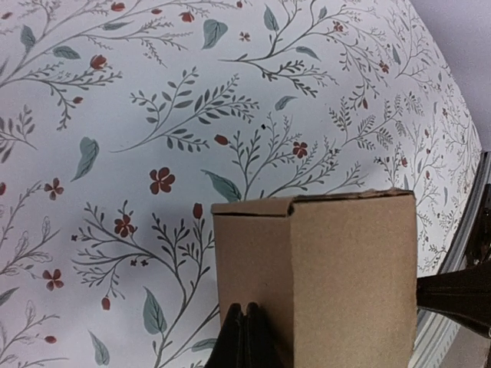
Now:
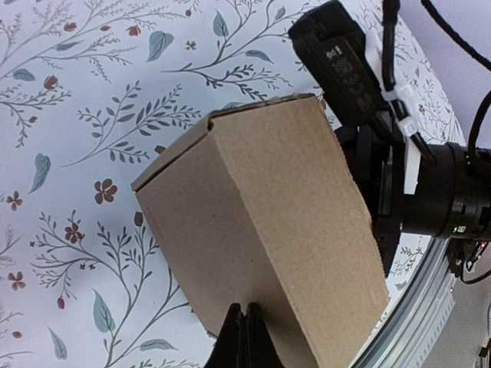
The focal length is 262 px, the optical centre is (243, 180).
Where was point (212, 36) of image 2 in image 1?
[264, 29]
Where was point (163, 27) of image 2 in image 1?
[216, 16]
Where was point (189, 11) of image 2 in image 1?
[239, 2]
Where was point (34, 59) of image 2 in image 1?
[78, 37]
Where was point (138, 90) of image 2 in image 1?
[195, 77]
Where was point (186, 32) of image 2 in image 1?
[239, 23]
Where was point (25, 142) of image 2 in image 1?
[68, 124]
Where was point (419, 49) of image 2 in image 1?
[440, 54]
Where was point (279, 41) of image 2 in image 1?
[324, 40]
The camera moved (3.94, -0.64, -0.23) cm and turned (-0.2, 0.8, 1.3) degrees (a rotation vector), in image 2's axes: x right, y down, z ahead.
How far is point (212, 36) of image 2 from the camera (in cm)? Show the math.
In image 1: (264, 29)
Lens distortion: too large to triangulate
Estimated depth: about 20.3 cm
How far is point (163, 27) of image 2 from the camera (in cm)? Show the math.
In image 1: (216, 16)
Lens distortion: too large to triangulate
Estimated depth: about 18.6 cm
